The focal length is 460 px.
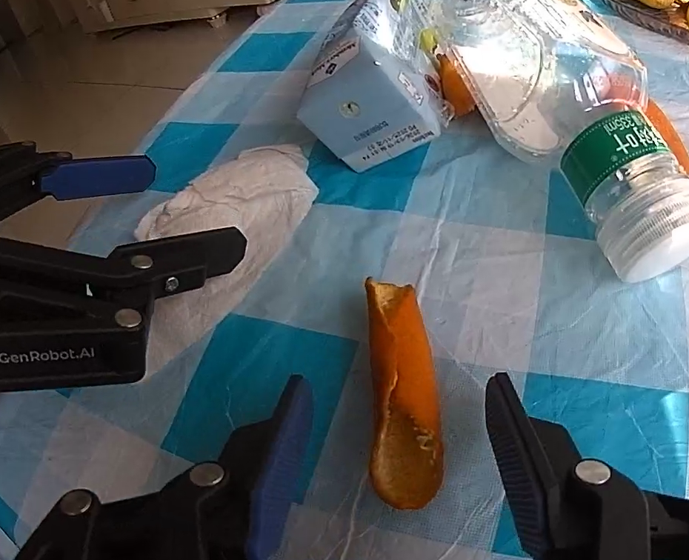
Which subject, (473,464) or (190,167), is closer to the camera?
(473,464)

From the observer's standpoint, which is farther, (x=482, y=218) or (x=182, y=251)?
(x=482, y=218)

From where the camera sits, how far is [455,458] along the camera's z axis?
120 millimetres

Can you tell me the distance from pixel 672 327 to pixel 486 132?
0.121 metres

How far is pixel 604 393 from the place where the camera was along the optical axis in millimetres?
119

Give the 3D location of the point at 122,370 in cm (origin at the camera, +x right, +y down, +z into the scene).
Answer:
(-5.8, 2.3, 10.7)

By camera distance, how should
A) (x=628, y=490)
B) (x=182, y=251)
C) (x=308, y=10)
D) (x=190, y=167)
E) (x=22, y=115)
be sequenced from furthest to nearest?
(x=22, y=115)
(x=308, y=10)
(x=190, y=167)
(x=182, y=251)
(x=628, y=490)

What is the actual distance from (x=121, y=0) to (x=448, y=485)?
7.705ft

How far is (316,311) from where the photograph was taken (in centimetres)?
16.1

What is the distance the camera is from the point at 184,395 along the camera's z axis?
15.2 cm

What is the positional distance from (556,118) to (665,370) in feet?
0.300

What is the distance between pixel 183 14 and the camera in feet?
5.052

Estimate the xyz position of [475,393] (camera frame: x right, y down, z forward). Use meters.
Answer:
(0.039, 0.035, 0.131)

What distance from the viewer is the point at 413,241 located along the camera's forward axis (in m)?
0.169

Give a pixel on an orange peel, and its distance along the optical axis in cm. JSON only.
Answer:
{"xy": [404, 409], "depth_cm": 11.5}

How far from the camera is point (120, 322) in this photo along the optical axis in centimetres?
10.4

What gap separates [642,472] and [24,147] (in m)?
0.272

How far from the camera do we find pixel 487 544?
10.3 cm
